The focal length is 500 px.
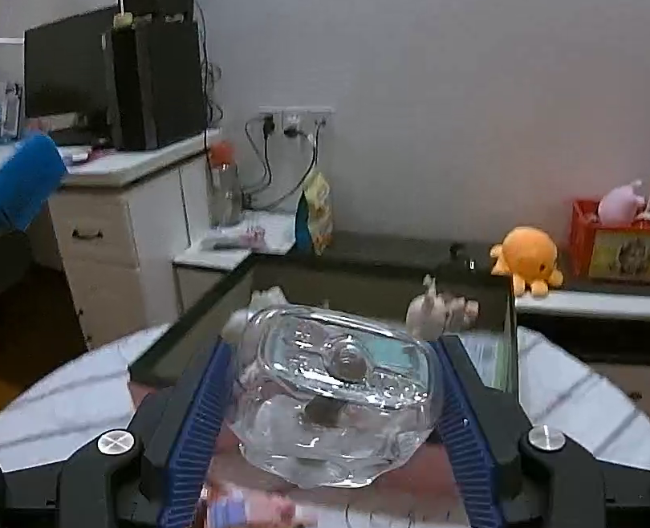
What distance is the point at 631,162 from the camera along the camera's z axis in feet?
3.946

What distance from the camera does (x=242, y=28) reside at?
1.385m

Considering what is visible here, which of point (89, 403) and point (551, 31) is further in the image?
point (551, 31)

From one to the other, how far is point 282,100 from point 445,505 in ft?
4.418

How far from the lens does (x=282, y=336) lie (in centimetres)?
11.6

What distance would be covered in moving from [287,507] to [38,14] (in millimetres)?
2115

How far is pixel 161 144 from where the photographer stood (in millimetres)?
1296

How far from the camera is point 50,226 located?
2068 millimetres

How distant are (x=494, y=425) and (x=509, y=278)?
0.406m

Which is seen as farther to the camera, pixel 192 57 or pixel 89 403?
pixel 192 57

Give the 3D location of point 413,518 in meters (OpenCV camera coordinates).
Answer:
(0.055, 0.160, 0.278)

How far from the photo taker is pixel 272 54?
4.577 feet

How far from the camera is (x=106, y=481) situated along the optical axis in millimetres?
66

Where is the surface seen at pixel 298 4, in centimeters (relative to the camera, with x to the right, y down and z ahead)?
(-7.7, -75.5, 130.6)

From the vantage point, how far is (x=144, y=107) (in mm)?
1227

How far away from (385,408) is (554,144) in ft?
4.473

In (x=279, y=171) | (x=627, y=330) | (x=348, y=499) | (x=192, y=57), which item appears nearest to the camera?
(x=348, y=499)

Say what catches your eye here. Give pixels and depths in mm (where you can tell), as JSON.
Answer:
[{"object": "pink-purple packet", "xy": [249, 517], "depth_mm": 239}, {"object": "low cabinet", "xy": [618, 300], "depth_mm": 1055}, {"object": "orange plush", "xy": [530, 260], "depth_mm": 1118}, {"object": "red box", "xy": [630, 240], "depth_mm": 1093}, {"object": "clear glass bottle", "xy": [337, 396]}, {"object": "white desk", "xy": [128, 188], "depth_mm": 1133}]
